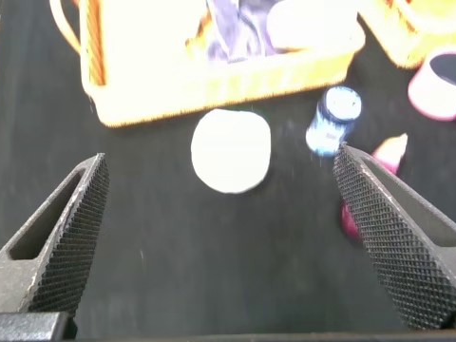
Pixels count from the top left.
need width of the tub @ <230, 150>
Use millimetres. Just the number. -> 104
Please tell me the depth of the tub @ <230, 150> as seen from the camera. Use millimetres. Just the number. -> 401
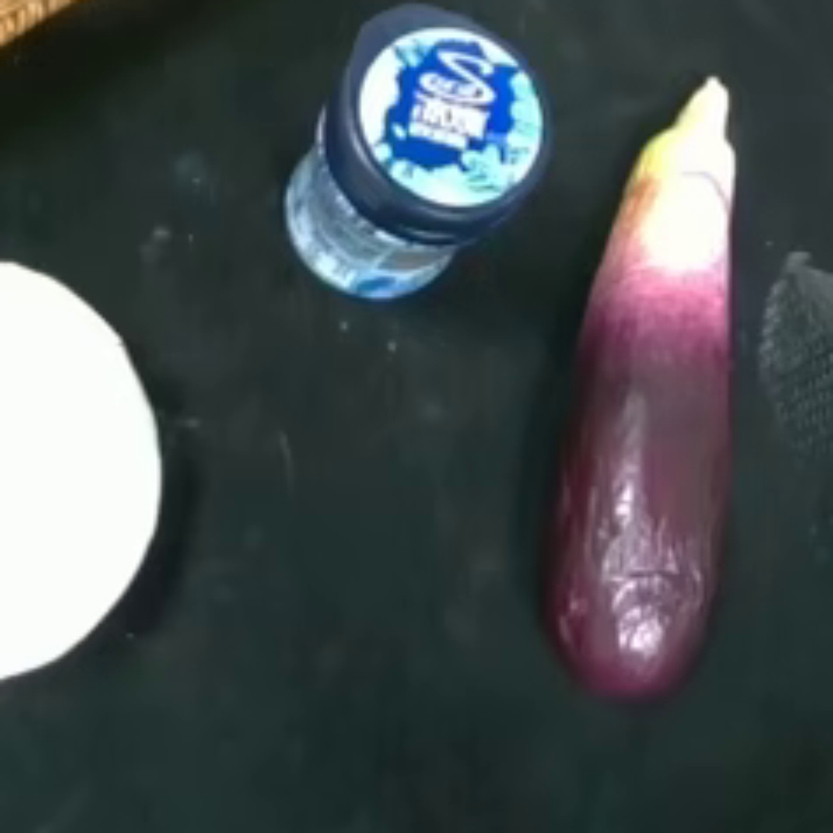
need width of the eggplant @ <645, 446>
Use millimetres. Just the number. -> 36
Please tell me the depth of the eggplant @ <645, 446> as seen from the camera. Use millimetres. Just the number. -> 273
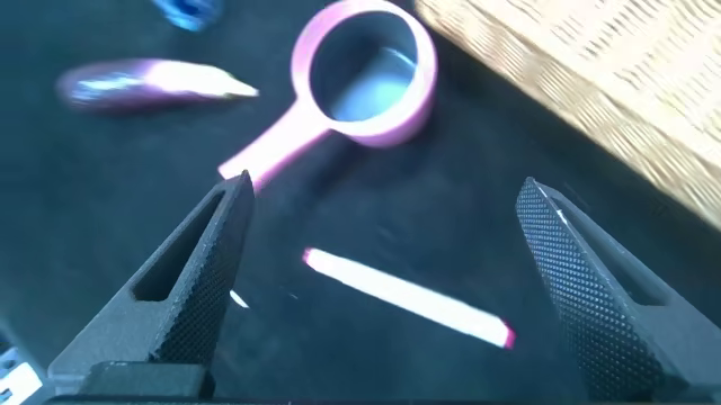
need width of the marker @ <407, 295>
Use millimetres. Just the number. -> 20
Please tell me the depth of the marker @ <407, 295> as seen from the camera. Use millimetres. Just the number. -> 271
